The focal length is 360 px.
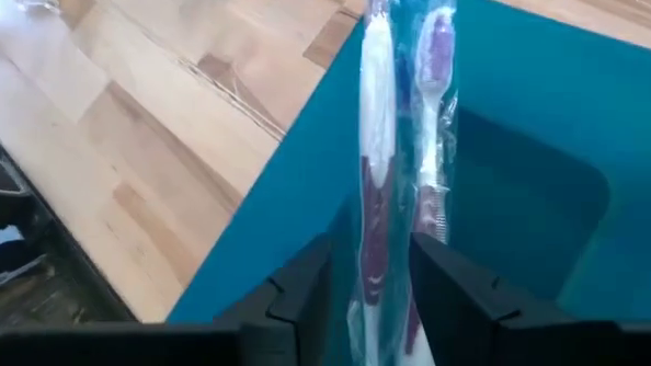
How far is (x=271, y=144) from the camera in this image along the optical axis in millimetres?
205

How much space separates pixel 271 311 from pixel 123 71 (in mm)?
264

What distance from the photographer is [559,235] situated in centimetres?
14.5

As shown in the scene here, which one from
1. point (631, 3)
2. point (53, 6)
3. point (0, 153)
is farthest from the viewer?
point (53, 6)

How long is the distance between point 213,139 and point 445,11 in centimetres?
15.3

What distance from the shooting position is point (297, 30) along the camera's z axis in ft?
0.721

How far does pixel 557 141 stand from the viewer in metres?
0.146

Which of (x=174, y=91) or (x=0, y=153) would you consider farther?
(x=0, y=153)

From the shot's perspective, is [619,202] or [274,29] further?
[274,29]

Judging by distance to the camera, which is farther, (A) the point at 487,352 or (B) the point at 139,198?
(B) the point at 139,198

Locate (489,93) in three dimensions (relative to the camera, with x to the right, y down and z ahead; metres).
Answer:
(0.071, -0.038, 0.149)

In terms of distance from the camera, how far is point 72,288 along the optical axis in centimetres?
22.4

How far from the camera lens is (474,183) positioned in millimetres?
162

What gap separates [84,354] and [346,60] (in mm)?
122

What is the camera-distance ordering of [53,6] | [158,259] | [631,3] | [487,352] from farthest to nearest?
[53,6] > [158,259] > [631,3] > [487,352]

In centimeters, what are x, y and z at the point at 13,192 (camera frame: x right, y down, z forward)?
(-20.1, 0.6, 23.6)

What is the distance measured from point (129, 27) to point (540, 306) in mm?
312

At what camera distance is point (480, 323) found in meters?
0.061

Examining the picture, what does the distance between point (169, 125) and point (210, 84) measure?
3.8cm

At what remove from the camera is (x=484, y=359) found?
0.196ft

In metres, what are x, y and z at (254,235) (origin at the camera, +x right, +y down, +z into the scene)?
(-0.026, 0.019, 0.134)

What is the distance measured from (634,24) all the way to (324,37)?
15.5cm

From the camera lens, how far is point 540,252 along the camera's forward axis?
0.482 feet
